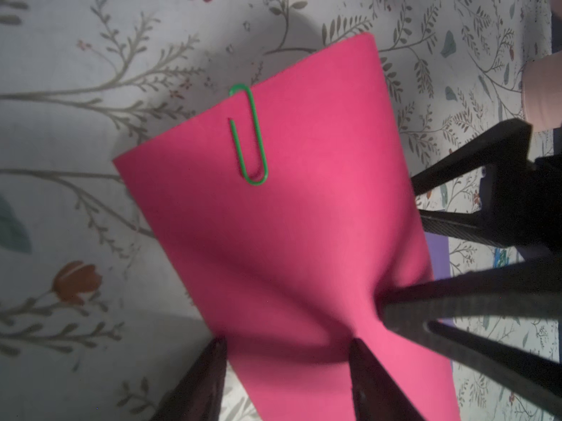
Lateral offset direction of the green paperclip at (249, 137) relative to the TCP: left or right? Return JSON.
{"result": "left"}
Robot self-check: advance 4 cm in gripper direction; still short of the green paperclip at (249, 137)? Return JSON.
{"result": false}
